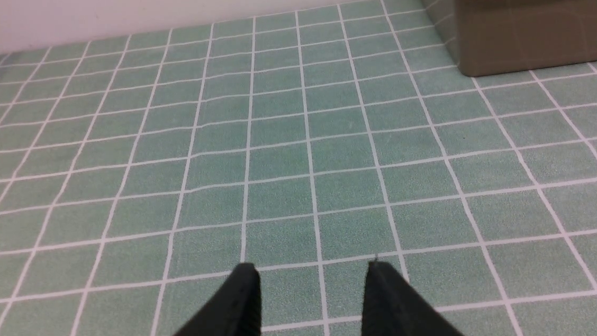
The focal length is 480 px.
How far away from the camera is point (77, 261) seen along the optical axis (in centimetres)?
30.5

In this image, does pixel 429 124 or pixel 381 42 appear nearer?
pixel 429 124

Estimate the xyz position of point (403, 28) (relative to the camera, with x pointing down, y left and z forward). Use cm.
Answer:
(-14.1, -10.6, 48.7)

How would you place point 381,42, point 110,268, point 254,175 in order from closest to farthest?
point 110,268
point 254,175
point 381,42

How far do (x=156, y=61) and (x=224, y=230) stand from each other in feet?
0.864

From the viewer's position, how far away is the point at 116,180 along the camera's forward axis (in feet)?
1.187

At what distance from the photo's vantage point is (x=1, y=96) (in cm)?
48.2

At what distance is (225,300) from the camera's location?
94 mm

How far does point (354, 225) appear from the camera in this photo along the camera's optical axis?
0.979 feet

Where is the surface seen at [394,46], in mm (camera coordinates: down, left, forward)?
(-116, -92, 462)

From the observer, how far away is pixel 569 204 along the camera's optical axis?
289mm

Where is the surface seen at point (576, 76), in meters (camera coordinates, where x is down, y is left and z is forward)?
(-0.074, -0.224, 0.388)

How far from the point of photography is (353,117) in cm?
38.5

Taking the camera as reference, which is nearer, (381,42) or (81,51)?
(381,42)

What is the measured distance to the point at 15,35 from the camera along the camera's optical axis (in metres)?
0.547

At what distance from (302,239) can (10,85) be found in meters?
0.381

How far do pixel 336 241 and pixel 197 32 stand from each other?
0.348m

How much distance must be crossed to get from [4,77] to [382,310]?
1.790 feet

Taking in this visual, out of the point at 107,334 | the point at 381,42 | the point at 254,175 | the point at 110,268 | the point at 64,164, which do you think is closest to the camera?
the point at 107,334

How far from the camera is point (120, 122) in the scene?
422 millimetres

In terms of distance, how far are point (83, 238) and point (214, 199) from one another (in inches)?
3.50

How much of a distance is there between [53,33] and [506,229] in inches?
20.37

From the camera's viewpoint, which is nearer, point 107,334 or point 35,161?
point 107,334
